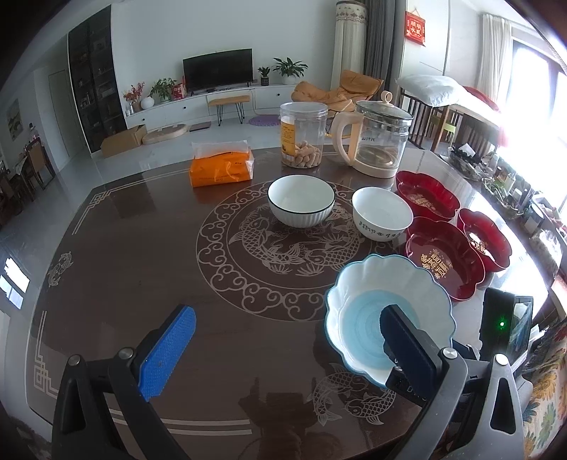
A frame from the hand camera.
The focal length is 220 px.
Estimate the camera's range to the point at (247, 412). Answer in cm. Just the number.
18.9
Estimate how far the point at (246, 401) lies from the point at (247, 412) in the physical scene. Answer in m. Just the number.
0.014
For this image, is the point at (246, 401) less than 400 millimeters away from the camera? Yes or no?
yes
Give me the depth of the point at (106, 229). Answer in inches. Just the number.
15.0
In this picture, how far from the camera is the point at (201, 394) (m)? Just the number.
0.199
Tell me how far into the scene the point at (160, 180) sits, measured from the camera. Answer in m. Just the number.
0.499
